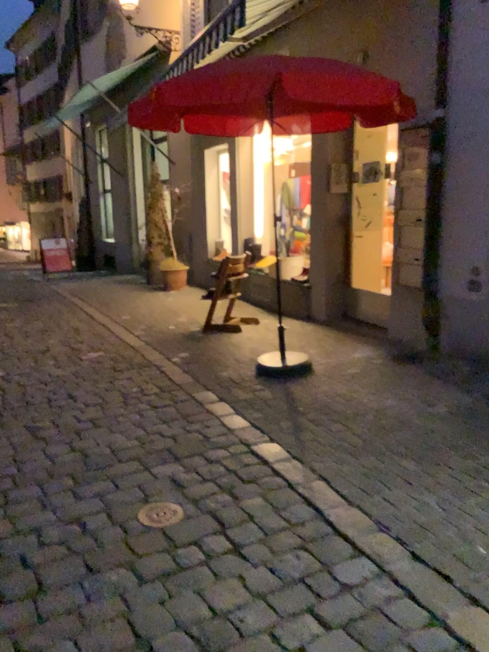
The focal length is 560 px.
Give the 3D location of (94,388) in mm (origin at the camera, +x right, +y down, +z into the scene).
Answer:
(-1073, 444, 4039)

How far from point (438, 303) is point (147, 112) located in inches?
100.0

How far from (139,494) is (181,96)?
2.20 meters

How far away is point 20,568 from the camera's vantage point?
2.03 m

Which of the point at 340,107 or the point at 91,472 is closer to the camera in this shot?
the point at 91,472

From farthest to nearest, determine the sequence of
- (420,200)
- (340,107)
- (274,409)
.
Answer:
(420,200) → (274,409) → (340,107)

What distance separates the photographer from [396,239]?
455 cm

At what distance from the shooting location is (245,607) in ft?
6.00

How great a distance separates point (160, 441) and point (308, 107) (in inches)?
80.3

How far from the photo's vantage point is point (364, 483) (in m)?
2.57

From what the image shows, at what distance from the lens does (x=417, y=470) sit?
2.64 meters

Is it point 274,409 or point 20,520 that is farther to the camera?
point 274,409

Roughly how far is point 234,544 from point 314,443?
37.3 inches

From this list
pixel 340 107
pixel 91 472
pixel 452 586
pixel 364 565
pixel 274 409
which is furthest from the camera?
pixel 274 409

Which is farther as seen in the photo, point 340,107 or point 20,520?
point 340,107

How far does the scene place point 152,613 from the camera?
181 centimetres

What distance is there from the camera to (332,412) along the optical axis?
3383mm

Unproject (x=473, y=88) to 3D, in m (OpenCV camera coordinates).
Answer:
(1.56, -1.62, 3.82)

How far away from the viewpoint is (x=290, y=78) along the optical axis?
3.12 metres

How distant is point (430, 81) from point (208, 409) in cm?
287

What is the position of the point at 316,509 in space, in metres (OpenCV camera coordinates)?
(0.31, 0.78, 2.39)

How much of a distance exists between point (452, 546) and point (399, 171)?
3146 millimetres

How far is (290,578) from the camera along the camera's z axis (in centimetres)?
197
